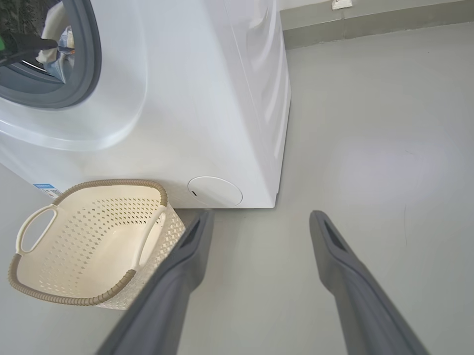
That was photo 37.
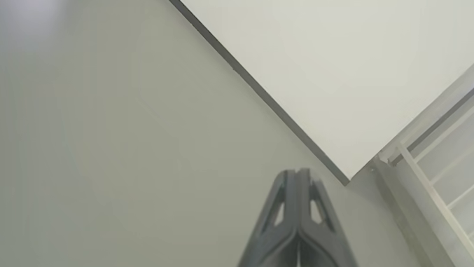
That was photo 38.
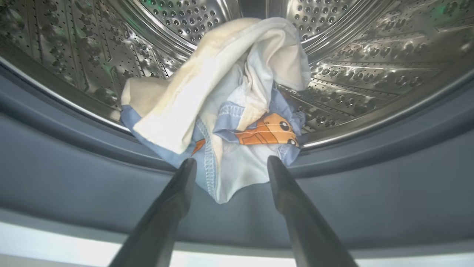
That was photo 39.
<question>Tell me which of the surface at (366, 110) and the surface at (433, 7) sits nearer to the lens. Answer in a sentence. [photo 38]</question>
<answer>Between the surface at (366, 110) and the surface at (433, 7), the one closer to the camera is the surface at (433, 7).</answer>
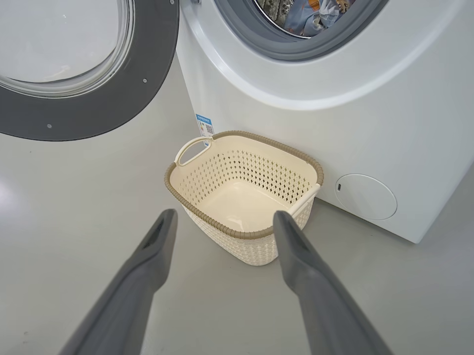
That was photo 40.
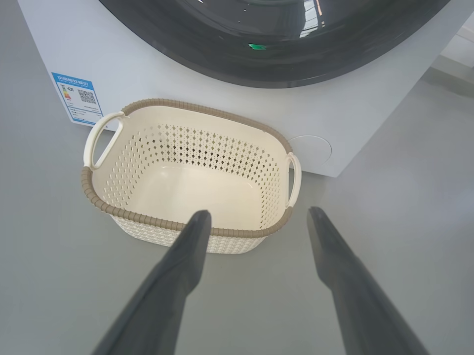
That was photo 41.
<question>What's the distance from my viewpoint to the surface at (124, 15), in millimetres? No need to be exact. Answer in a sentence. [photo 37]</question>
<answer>The surface at (124, 15) has a depth from the camera of 244 mm.</answer>
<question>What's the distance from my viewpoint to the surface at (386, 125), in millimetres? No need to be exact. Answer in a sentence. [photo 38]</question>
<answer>Along the camera's viewing axis, the surface at (386, 125) is 1222 mm out.</answer>
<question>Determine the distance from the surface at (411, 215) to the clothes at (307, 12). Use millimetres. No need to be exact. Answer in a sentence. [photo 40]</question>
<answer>The clothes at (307, 12) lie at a distance from the surface at (411, 215) of about 365 mm.</answer>
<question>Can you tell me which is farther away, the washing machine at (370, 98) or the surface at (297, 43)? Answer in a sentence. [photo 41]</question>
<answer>Between the washing machine at (370, 98) and the surface at (297, 43), the greater distance from the camera belongs to the washing machine at (370, 98).</answer>
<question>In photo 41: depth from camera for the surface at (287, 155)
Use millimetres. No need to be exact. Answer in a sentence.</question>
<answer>Relative to the camera, the surface at (287, 155) sits at a depth of 394 mm.</answer>
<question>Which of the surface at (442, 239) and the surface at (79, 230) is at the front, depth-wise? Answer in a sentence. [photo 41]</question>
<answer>Between the surface at (442, 239) and the surface at (79, 230), the one closer to the camera is the surface at (79, 230).</answer>
